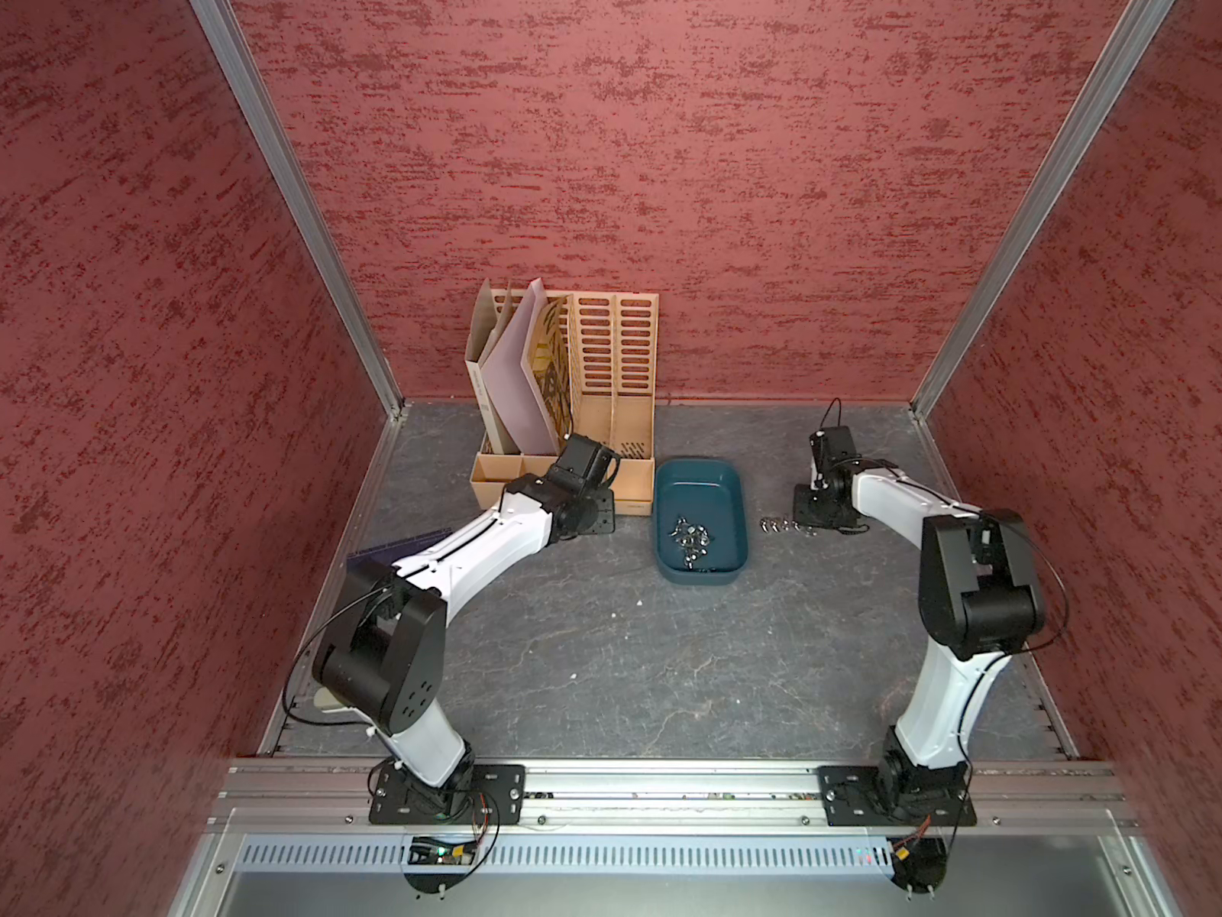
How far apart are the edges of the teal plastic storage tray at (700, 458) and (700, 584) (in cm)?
23.5
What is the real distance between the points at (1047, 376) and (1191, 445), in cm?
26.2
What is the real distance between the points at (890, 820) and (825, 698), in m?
0.165
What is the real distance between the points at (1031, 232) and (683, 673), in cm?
93.3
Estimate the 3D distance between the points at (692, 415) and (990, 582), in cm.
74.4
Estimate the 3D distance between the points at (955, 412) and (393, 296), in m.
1.162
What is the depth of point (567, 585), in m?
0.959
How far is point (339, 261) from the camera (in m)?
0.996
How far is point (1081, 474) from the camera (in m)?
0.836
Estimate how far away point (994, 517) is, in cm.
55.2
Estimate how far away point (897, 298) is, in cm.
106.3
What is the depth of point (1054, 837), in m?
0.774
